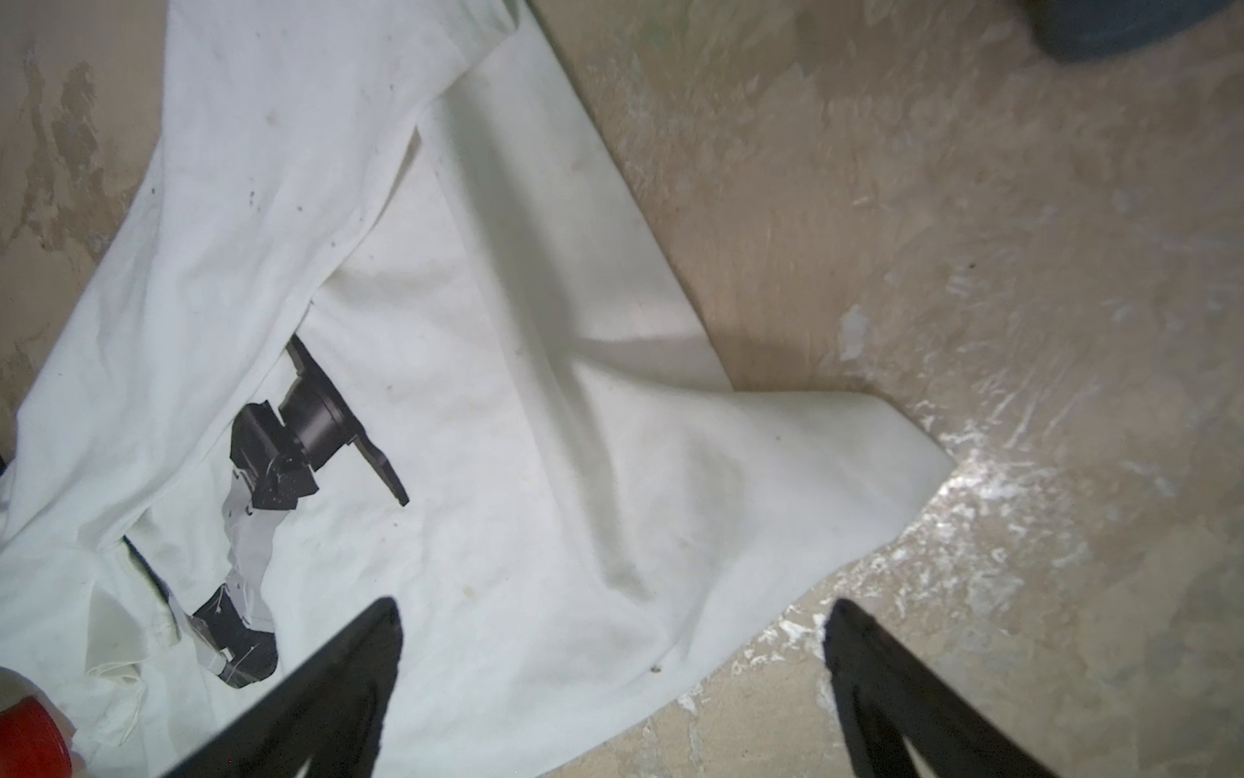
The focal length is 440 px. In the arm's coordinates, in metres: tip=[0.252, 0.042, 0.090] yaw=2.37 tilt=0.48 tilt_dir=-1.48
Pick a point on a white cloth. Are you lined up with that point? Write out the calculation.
White cloth: pixel (628, 509)
Going straight down, the gripper lands at: (682, 502)
Offset right in the picture ≈ -0.021 m
Offset up in the picture ≈ -0.005 m
Picture right, in the arm's axes = (cos(yaw), sin(yaw)) = (cos(2.37), sin(2.37)) = (-0.717, 0.697)
Picture up, in the arm's axes = (-sin(yaw), cos(yaw)) = (-0.697, -0.717)
Move = offset right × picture right + offset up × picture up = -0.021 × (-0.717, 0.697) + (-0.005) × (-0.697, -0.717) = (0.019, -0.011) m
New position = tip + move = (0.252, 0.042) + (0.019, -0.011) = (0.271, 0.031) m
Distance to move = √(0.019² + (-0.011)²) = 0.022 m
Lined up (within 0.02 m)? 0.022 ≥ 0.02, so no
